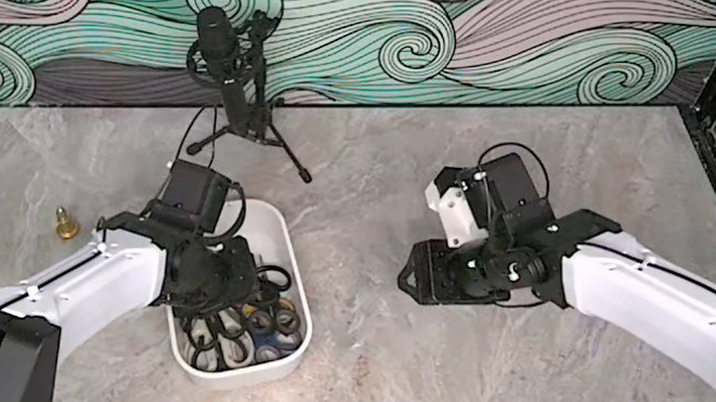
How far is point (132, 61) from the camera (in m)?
1.233
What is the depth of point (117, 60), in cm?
123.0
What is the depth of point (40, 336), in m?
0.496
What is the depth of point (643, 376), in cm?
94.7
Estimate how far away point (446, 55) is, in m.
1.215
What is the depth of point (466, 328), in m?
0.992
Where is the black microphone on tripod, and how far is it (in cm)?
(230, 49), 98.2 cm
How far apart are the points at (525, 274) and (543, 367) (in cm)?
33.5
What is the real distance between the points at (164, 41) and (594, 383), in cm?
76.6
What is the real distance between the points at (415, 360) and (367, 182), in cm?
28.3
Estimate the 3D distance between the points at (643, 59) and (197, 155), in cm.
70.2
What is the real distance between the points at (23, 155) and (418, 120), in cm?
60.5
